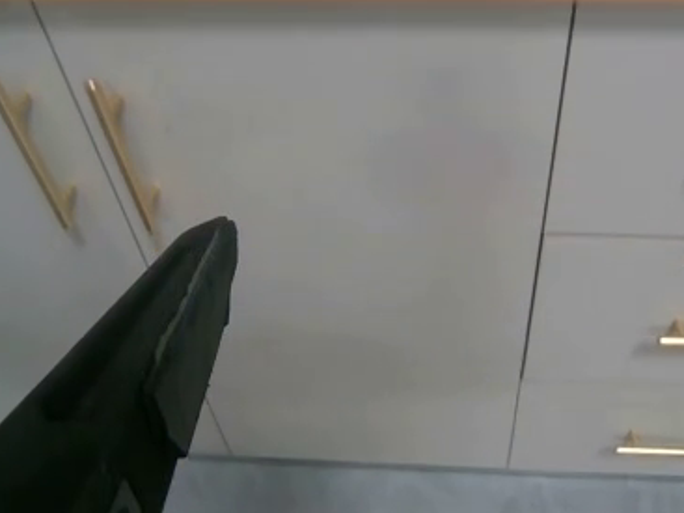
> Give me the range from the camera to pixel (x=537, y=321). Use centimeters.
55.5 cm
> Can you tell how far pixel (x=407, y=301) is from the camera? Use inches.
22.2 in
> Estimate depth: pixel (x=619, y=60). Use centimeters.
38.3 cm
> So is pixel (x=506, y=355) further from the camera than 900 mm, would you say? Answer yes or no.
no
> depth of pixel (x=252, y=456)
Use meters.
0.800 m
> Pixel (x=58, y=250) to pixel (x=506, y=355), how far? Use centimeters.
43.0 cm
